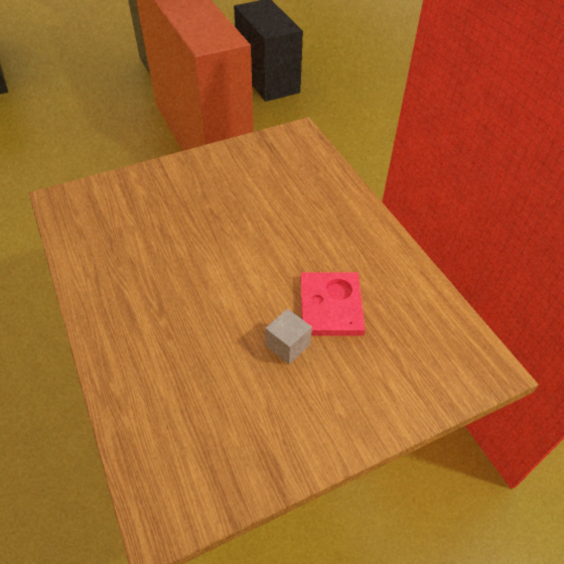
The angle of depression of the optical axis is 51°.
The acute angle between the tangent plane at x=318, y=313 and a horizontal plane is 0°.
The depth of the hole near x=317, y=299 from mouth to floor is 0.7 cm.
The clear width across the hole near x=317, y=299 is 2.1 cm.
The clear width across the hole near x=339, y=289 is 4.7 cm.
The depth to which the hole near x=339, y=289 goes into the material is 1.4 cm.
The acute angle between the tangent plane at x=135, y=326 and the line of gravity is 90°.
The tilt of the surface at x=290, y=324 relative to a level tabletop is 0°.
